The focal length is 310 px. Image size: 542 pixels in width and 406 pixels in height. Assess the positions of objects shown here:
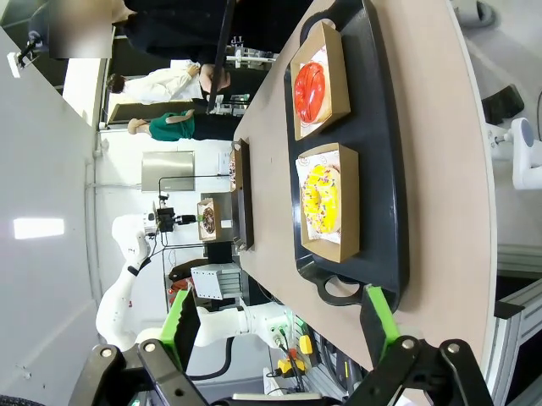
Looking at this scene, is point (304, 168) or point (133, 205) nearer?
point (304, 168)

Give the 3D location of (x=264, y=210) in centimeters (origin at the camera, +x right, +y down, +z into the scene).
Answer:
(-2.0, -0.1, 85.7)

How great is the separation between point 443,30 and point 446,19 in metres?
0.011

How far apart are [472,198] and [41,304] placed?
3.344 m

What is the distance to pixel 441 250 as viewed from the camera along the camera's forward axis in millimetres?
248

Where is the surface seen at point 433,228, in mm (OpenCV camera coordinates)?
(150, 17, 258)

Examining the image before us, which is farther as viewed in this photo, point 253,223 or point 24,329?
point 24,329

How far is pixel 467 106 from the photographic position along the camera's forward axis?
20.5 centimetres

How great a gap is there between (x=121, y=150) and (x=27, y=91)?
2.252m

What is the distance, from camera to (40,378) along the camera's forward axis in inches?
75.84

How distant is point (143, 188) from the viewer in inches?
173.30

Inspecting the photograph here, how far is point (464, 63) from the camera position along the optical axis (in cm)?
20.0

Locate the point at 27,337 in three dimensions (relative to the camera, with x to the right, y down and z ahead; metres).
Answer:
(-2.160, 1.120, 1.920)

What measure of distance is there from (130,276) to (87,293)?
339.1 cm

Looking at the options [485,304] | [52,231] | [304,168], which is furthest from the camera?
[52,231]

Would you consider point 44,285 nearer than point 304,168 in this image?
No

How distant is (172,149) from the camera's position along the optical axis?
456.9cm

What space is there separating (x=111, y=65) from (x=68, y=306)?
362.1 cm

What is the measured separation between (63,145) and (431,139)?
3.984 m

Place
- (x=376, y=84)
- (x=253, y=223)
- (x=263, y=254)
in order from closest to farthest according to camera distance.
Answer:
(x=376, y=84) < (x=263, y=254) < (x=253, y=223)

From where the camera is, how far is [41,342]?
2132 mm

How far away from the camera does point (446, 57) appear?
0.217m

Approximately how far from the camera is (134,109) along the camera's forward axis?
458.7cm
